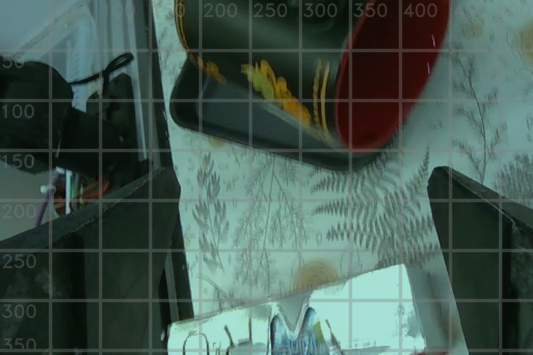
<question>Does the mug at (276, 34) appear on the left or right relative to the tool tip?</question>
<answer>left</answer>
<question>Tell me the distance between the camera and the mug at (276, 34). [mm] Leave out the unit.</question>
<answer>196</answer>
